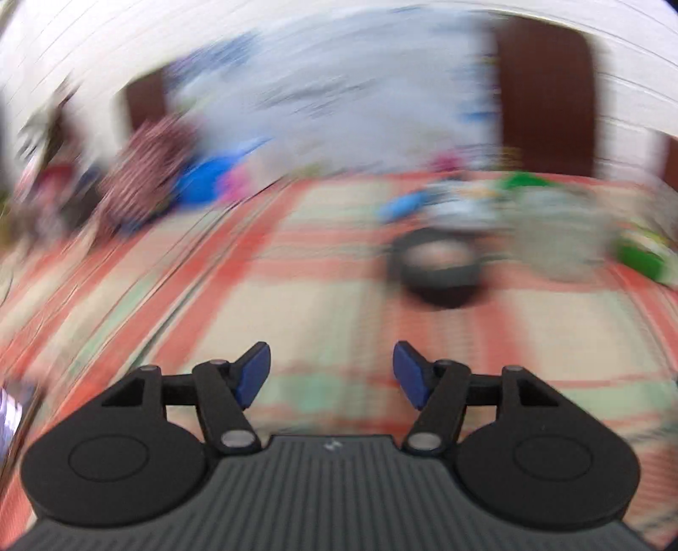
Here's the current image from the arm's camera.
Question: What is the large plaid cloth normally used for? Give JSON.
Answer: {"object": "plaid cloth", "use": "covering a bed or table"}

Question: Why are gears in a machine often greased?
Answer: Grease reduces friction and wear between the gear teeth.

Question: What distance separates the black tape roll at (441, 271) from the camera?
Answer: around 18.8 cm

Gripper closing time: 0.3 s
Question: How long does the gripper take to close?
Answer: 0.3 seconds

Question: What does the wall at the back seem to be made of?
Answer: It seems to be made of white-painted bricks or blocks.

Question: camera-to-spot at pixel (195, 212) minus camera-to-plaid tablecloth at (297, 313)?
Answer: around 18.7 cm

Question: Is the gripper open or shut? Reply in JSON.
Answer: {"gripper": "open"}

